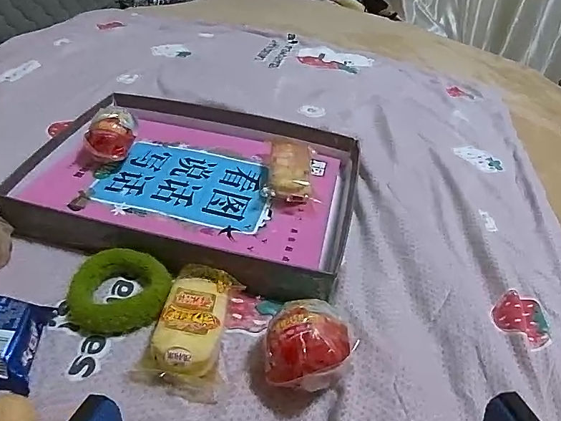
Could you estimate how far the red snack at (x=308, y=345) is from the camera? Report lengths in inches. 9.1 inches, roughly.
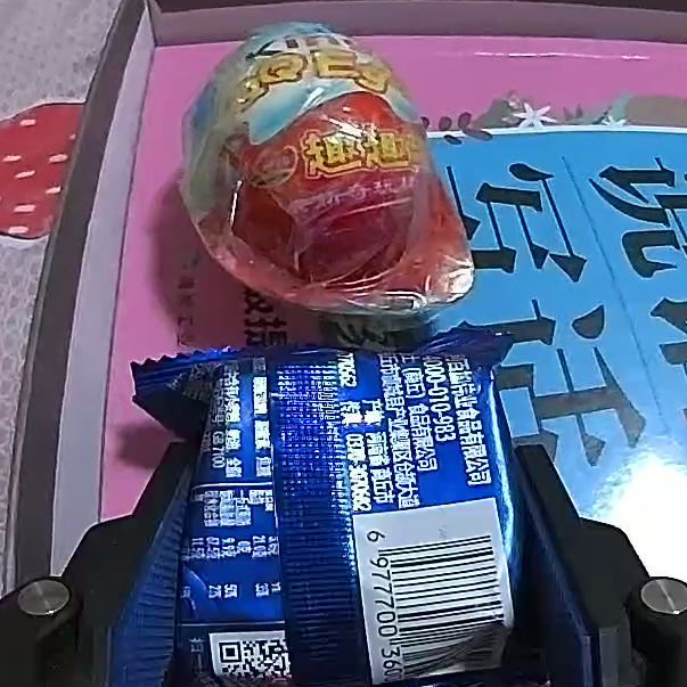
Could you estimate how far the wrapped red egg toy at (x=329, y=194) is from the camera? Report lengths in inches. 4.9 inches, roughly.
